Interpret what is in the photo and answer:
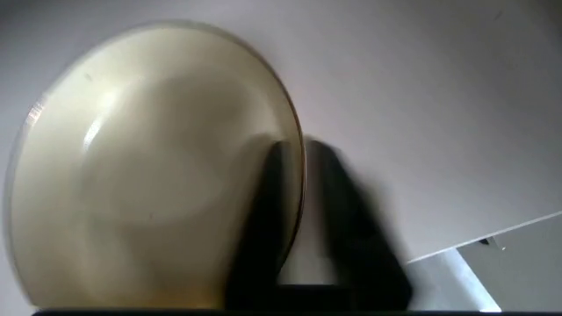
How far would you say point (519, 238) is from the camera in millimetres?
252

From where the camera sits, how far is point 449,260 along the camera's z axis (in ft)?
1.56

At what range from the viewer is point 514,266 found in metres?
0.28
